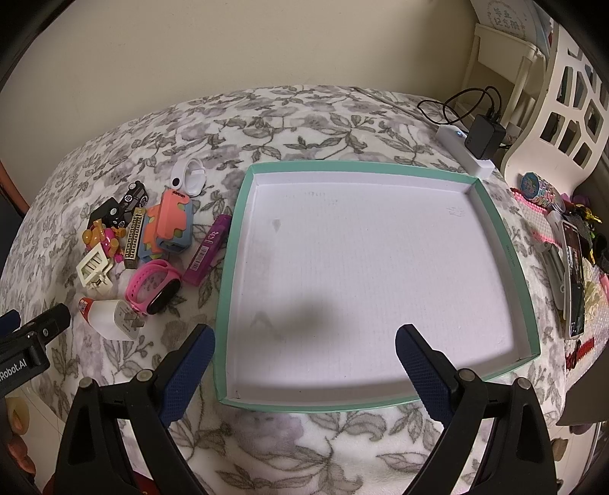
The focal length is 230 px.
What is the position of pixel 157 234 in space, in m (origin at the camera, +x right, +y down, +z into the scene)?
(-0.138, -0.025, 0.190)

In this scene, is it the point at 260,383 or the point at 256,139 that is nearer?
the point at 260,383

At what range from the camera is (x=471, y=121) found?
14.91 inches

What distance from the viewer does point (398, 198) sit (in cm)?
24.3

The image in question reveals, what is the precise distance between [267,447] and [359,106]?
508 mm

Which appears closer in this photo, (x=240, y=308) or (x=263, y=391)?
(x=263, y=391)

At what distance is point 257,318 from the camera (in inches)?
7.29

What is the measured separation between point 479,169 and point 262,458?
0.429 meters

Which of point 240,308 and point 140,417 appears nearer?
point 140,417

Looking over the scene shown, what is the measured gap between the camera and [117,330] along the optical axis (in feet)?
0.496

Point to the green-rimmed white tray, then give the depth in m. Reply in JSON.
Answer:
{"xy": [495, 213], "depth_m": 0.205}

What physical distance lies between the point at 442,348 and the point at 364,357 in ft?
0.235

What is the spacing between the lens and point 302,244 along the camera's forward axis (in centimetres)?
21.6

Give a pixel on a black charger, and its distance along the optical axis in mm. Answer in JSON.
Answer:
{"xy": [480, 138], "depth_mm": 230}

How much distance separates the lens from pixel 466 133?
339 millimetres

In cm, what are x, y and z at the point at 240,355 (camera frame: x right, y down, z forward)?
(-5.0, 7.4, 17.1)

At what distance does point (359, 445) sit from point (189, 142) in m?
0.456

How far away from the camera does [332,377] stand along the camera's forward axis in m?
0.161

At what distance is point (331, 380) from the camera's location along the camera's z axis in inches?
6.30

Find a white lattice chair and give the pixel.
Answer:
(567, 95)

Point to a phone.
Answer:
(575, 280)
